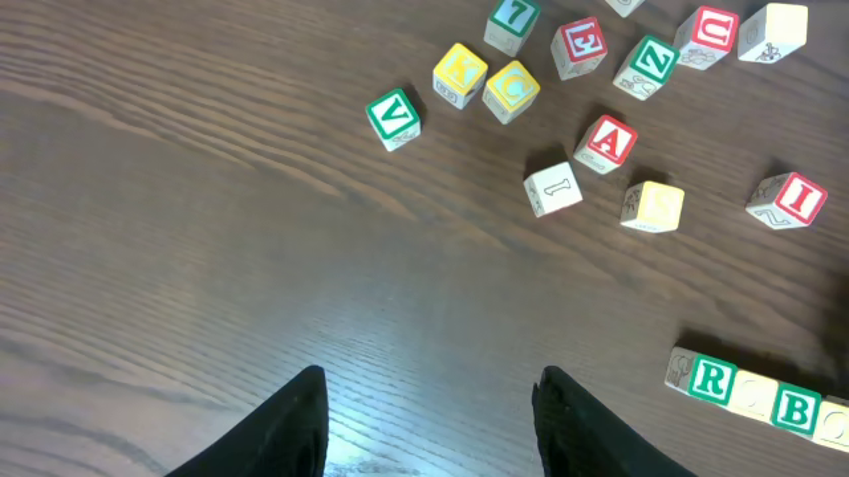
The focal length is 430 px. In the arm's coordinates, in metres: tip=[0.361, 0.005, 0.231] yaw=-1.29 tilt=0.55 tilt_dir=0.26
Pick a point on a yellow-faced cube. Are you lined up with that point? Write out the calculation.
Yellow-faced cube: at (653, 206)
Spot straight below the gripper: (421, 312)
Error right in the picture ~ 0.164 m
Error up in the picture ~ 0.079 m
Picture right, in the arm's axes = (cos(yaw), sin(yaw)) = (cos(-1.29), sin(-1.29)) = (0.277, -0.961)
Picture up, in the arm's axes = (-sin(yaw), cos(yaw)) = (0.961, 0.277)
Move = error right * picture right + error up * picture up = 0.164 * (0.277, -0.961) + 0.079 * (0.961, 0.277) = (0.121, -0.136) m
Goal = tip + move = (0.361, 0.005) + (0.121, -0.136) = (0.482, -0.131) m
Length of the move = sqrt(0.121**2 + (-0.136)**2) = 0.182 m
Lined up (within 0.02 m)? 0.182 >= 0.02, so no
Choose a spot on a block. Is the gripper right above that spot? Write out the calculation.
Block: at (788, 198)
Spot straight below the gripper: (421, 312)
Error right in the picture ~ 0.262 m
Error up in the picture ~ 0.085 m
Picture right, in the arm's axes = (cos(yaw), sin(yaw)) = (cos(-1.29), sin(-1.29)) = (0.277, -0.961)
Picture up, in the arm's axes = (-sin(yaw), cos(yaw)) = (0.961, 0.277)
Move = error right * picture right + error up * picture up = 0.262 * (0.277, -0.961) + 0.085 * (0.961, 0.277) = (0.154, -0.228) m
Goal = tip + move = (0.361, 0.005) + (0.154, -0.228) = (0.515, -0.223) m
Length of the move = sqrt(0.154**2 + (-0.228)**2) = 0.275 m
Lined up (within 0.02 m)? 0.275 >= 0.02, so no
